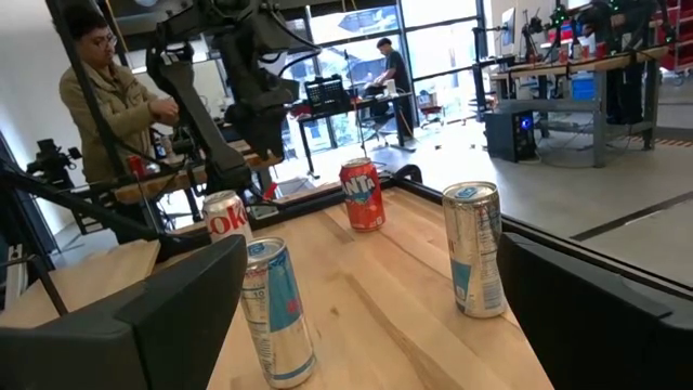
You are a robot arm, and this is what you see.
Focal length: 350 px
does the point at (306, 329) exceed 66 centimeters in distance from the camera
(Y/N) N.
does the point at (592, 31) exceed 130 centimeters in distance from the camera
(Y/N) Y.
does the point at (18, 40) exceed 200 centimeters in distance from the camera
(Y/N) Y.
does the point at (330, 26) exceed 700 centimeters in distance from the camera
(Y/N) N.
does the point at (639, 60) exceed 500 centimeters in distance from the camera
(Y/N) N.
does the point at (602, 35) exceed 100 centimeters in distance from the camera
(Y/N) Y.
